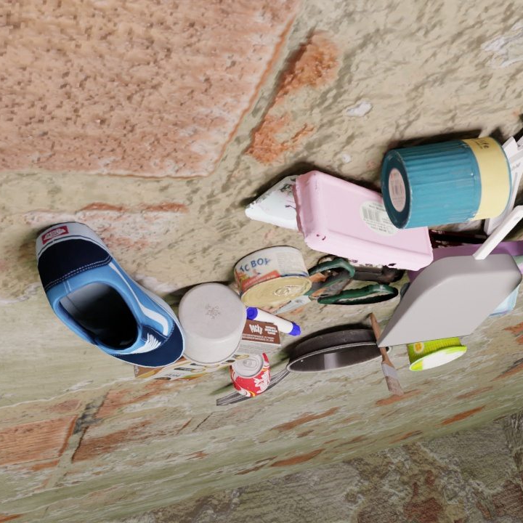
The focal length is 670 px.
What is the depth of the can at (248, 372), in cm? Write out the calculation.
Edges: (251, 355), (250, 397)
Actual span across the view ~ 6.9 cm
Span in pixels = sqrt((251 - 250)**2 + (397 - 355)**2) = 42 px
Depth = focal length * actual span / span in pixels = 670 * 6.9 / 42 = 110.1 cm
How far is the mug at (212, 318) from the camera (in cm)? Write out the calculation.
Edges: (212, 283), (212, 363)
Actual span across the view ~ 9.9 cm
Span in pixels = 363 - 283 = 80 px
Depth = focal length * actual span / span in pixels = 670 * 9.9 / 80 = 82.9 cm
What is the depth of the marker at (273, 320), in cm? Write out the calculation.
Edges: (246, 311), (301, 332)
Actual span across the view ~ 8.6 cm
Span in pixels = sqrt((301 - 246)**2 + (332 - 311)**2) = 59 px
Depth = focal length * actual span / span in pixels = 670 * 8.6 / 59 = 97.7 cm
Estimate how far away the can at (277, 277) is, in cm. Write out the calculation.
Edges: (237, 289), (306, 266)
Actual span across the view ~ 8.6 cm
Span in pixels = sqrt((306 - 237)**2 + (289 - 266)**2) = 73 px
Depth = focal length * actual span / span in pixels = 670 * 8.6 / 73 = 78.9 cm
